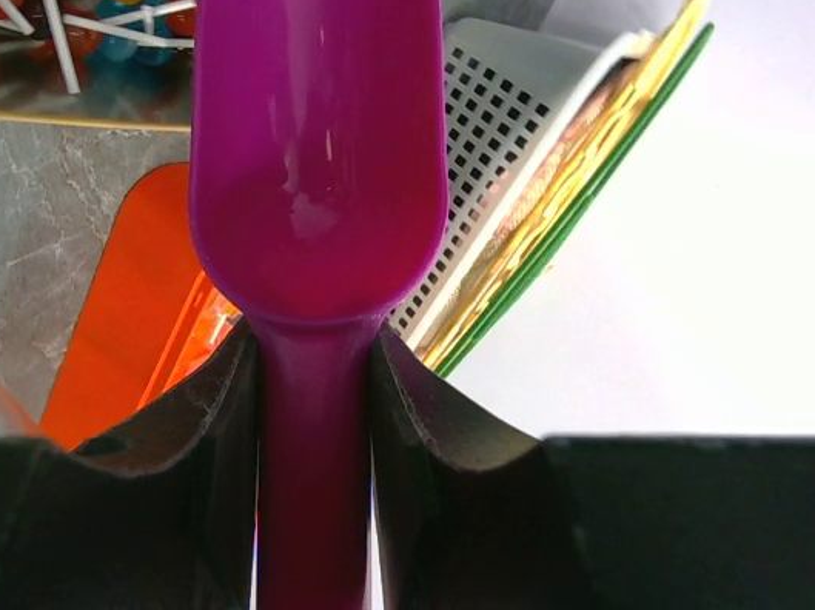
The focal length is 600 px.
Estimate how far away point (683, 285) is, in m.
0.554
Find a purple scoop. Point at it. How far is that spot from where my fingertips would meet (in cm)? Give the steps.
Where the fingertips would meet: at (314, 326), depth ≈ 14.9 cm
Purple scoop: at (319, 190), depth ≈ 11.9 cm
Ahead = object depth - fingertip depth = 11.9 - 14.9 = -3.0 cm
Right of the fingertips ≈ 0.1 cm
Down from the fingertips ≈ -3.1 cm
Distance = sqrt(ahead^2 + right^2 + down^2) = sqrt((-3.0)^2 + 0.1^2 + (-3.1)^2) = 4.3 cm
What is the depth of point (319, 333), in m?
0.118
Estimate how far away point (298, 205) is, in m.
0.119
